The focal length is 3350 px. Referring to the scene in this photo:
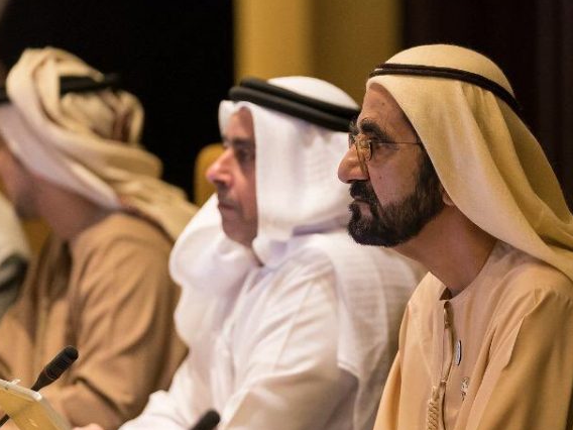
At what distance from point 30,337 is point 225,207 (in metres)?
1.92

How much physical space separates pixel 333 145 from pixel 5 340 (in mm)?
2309

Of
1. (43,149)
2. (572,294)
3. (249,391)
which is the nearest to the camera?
(572,294)

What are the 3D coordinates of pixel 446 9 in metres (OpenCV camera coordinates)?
(0.55, -0.70, 11.50)

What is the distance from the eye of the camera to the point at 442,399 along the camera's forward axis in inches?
234

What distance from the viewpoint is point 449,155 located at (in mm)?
5914

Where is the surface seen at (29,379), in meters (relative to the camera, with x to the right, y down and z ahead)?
(-0.75, 0.48, 9.80)

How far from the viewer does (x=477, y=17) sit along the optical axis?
37.5 feet

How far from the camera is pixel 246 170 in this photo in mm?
8231

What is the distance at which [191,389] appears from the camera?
28.4ft

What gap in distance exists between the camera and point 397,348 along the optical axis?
7.05 m

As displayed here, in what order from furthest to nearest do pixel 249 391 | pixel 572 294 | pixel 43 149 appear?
pixel 43 149 → pixel 249 391 → pixel 572 294

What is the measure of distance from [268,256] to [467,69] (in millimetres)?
2195

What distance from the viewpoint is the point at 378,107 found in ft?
20.2

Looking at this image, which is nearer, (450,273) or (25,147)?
(450,273)

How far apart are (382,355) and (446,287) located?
1173 millimetres

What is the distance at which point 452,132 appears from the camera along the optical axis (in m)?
5.92

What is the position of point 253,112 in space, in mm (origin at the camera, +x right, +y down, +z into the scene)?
(-80, -250, 8201)

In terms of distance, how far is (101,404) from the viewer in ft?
30.0

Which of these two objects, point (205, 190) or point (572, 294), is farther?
point (205, 190)

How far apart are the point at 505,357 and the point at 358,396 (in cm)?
191

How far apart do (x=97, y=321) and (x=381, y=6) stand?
2778mm

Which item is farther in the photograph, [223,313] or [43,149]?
[43,149]
